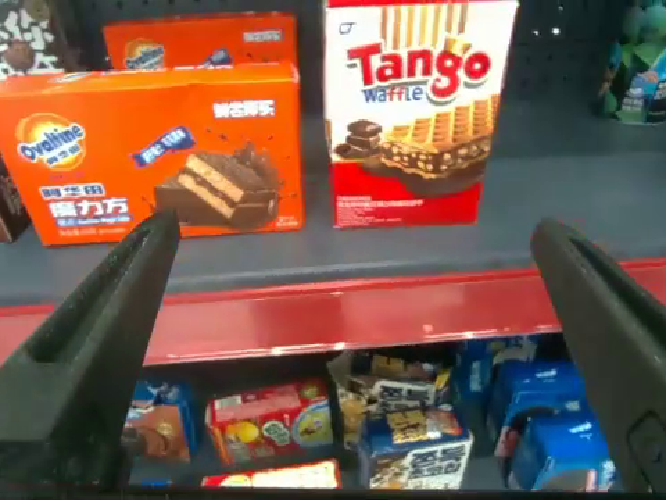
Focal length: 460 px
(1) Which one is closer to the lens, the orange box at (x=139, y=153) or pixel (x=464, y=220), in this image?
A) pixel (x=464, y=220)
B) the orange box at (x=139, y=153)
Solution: B
